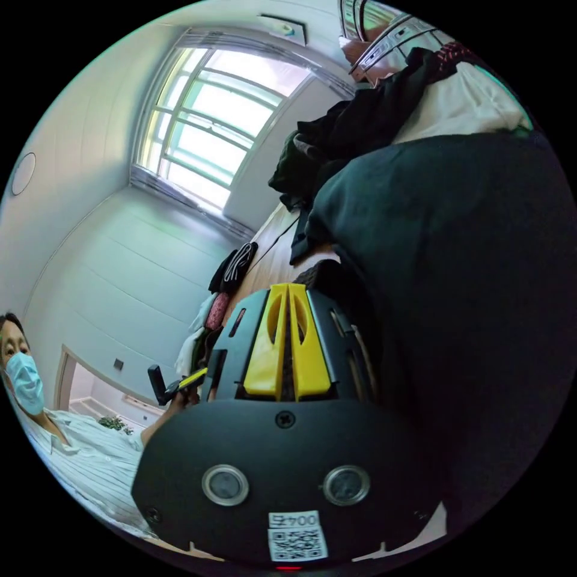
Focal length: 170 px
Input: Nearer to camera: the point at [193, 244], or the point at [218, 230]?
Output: point at [193, 244]
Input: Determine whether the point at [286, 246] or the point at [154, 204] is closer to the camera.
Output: point at [286, 246]
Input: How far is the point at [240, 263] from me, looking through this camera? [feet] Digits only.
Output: 3.7
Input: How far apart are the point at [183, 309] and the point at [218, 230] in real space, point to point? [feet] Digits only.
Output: 4.9
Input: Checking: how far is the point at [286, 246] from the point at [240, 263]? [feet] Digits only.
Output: 1.9
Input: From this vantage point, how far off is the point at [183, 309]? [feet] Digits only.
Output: 6.0
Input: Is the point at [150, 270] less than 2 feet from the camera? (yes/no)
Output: no
